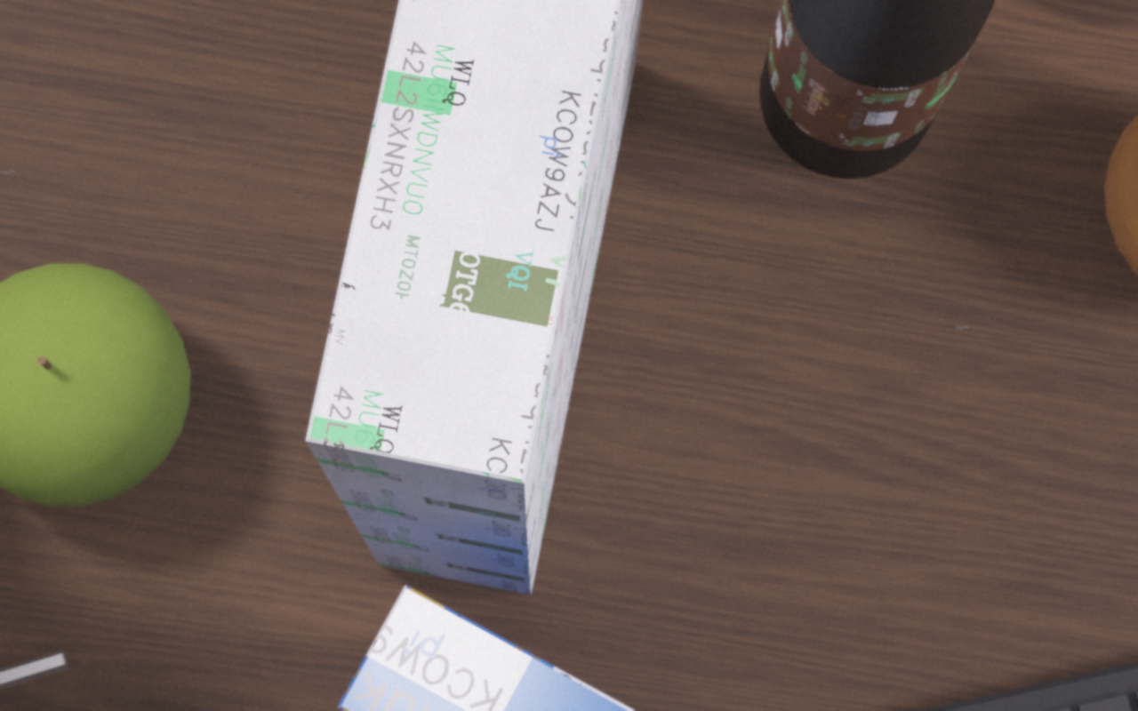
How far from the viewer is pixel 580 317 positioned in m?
0.871

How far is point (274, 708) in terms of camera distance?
922 mm

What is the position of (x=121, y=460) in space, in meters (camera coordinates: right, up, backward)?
(-0.140, -0.033, -0.881)

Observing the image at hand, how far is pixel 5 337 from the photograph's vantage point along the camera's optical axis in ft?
2.860

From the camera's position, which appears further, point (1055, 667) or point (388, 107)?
point (1055, 667)

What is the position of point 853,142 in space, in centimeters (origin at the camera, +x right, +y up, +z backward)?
(9.1, 6.8, -90.5)

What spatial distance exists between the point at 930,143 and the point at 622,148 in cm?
10.4

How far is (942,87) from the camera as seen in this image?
864mm

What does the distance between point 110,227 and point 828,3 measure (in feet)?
0.900

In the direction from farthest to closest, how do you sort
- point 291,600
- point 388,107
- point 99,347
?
point 291,600 > point 99,347 > point 388,107

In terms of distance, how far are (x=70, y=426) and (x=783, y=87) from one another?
0.815ft

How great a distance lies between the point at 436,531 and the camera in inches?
30.93

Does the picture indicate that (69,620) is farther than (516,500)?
Yes

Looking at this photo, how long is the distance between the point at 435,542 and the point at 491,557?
2.1 centimetres

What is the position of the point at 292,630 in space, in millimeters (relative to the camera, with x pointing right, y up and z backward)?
(-91, -90, -926)

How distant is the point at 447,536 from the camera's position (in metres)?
0.794

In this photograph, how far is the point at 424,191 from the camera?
654 mm

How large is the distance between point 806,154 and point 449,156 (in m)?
0.302

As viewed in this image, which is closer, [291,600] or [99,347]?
[99,347]

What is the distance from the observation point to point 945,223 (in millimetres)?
952

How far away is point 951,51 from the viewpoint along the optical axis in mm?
817

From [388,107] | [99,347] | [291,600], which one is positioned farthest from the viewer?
[291,600]

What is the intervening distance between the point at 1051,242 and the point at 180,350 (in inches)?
11.56
